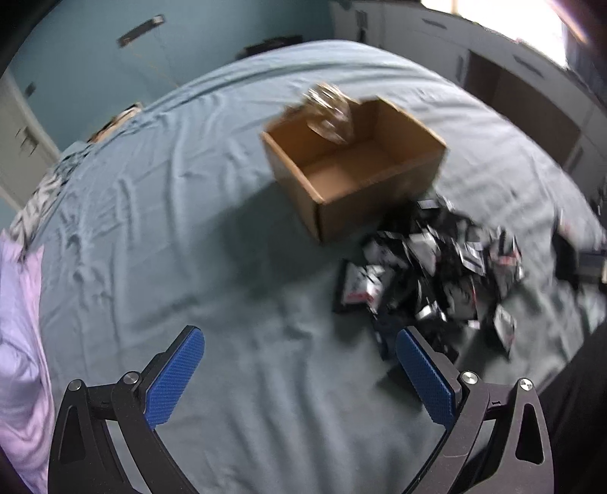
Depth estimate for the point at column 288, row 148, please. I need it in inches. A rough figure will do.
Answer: 11 in.
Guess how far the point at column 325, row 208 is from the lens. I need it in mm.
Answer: 195 mm.
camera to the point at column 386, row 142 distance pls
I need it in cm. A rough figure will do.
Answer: 30 cm.
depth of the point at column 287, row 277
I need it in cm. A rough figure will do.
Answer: 25 cm.
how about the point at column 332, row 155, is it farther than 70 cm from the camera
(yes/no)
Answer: No.
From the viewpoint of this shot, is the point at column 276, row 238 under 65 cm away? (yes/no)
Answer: Yes.
